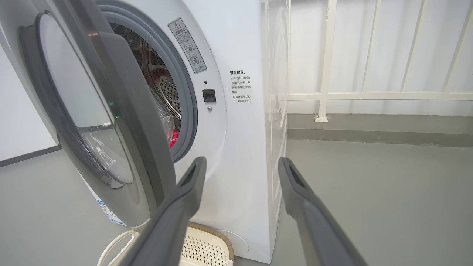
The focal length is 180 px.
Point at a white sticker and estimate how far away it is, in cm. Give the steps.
Pixel: (240, 78)
Opposite edges: (240, 70), (241, 103)
Size in the image = sqrt((241 - 240)^2 + (103 - 70)^2) = 33 px
Real size ≈ 4.8 cm
Distance from the camera = focal length * real size / size in the image = 180 * 4.8 / 33 = 26.2 cm
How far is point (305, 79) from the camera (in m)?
1.182
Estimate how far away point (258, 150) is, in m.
0.318
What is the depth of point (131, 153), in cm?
17.8
